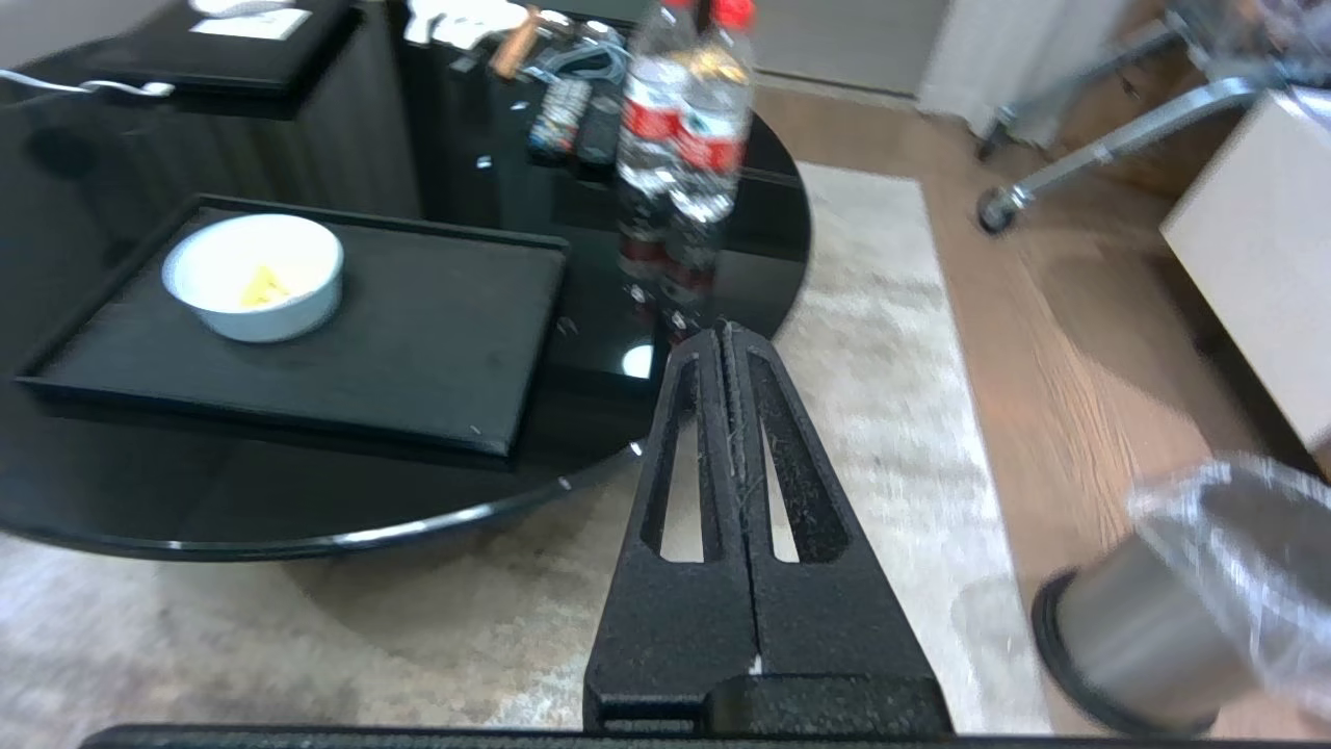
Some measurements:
- the white bowl at (214, 261) real width: 0.13 m
